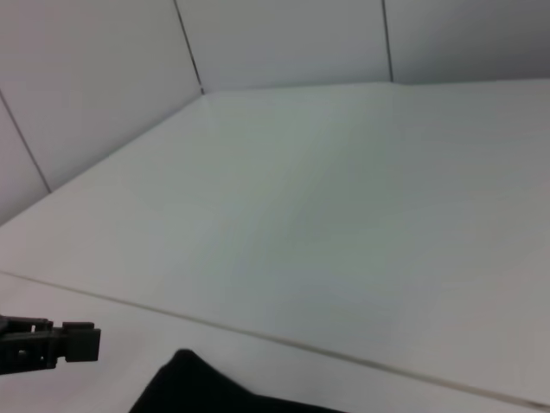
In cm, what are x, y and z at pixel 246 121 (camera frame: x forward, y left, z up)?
(90.6, 5.0, 14.7)

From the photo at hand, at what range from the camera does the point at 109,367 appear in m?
0.443

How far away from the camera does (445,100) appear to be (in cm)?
77.5

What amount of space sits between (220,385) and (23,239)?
0.440 meters

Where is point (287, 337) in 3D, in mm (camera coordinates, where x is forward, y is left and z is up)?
(424, -10, -106)

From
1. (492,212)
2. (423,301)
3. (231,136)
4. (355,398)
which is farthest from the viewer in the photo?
(231,136)

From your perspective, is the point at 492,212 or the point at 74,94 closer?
the point at 492,212

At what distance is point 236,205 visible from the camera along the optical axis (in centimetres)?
64.3

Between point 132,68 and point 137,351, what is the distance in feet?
2.079

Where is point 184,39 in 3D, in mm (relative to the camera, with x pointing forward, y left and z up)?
(1032, 176, 326)

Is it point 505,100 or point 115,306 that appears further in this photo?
point 505,100

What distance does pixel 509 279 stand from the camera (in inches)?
16.63

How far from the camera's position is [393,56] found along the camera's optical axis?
86.9 cm

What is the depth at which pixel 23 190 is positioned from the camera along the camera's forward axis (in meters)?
0.817

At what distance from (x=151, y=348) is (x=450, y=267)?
10.41 inches

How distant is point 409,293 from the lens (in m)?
0.434

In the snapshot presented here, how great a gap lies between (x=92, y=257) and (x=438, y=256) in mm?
389

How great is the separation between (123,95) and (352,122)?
421mm

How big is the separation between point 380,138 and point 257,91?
39.0 centimetres

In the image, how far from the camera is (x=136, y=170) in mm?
828

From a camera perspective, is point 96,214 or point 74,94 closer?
point 96,214

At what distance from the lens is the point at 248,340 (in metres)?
0.430

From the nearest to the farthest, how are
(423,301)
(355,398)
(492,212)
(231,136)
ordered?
(355,398) < (423,301) < (492,212) < (231,136)
